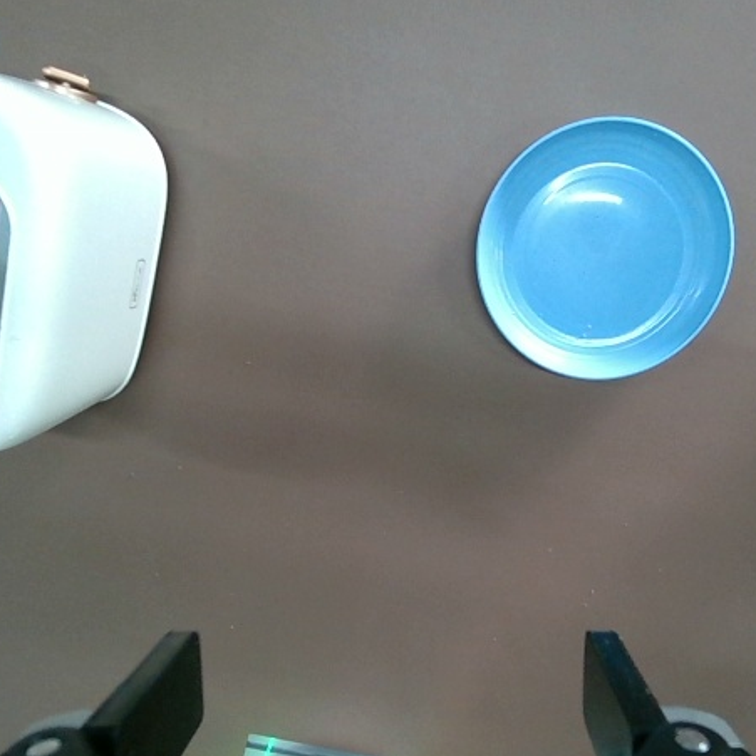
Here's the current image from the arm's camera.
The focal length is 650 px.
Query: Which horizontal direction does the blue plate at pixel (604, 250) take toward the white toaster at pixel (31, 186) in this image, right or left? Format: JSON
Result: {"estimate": "left"}
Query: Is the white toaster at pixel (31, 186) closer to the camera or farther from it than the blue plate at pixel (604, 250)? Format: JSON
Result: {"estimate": "closer"}
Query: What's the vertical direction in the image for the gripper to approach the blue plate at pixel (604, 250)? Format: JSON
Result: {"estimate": "up"}
